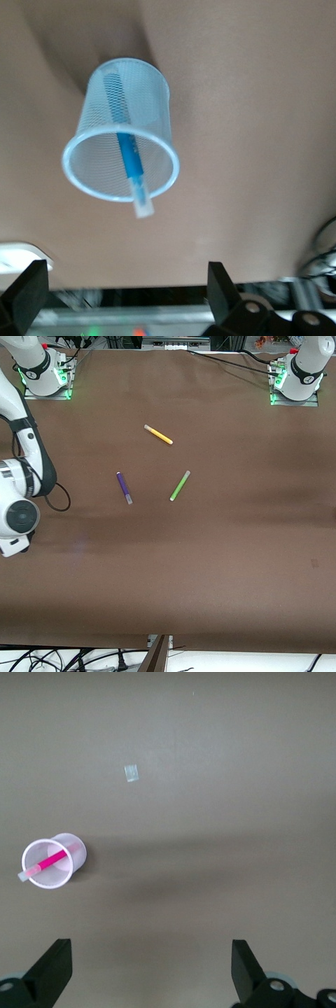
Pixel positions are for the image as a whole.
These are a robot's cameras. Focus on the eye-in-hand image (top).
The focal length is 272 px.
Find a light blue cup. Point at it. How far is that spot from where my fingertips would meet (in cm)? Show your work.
Where the fingertips would meet: pixel (130, 267), depth ~ 16.4 cm
Light blue cup: pixel (134, 91), depth ~ 20.8 cm
Forward = object depth - fingertip depth = 20.8 - 16.4 = 4.4 cm
Right of the fingertips ~ -0.1 cm
Down from the fingertips ~ -11.9 cm
Straight-line distance = sqrt(forward**2 + right**2 + down**2) = sqrt(4.4**2 + (-0.1)**2 + (-11.9)**2) = 12.7 cm
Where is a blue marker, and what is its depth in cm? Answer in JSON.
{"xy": [127, 150], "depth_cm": 22.7}
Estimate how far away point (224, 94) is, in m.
0.269
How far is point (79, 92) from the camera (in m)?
0.267
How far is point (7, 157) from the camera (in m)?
0.343
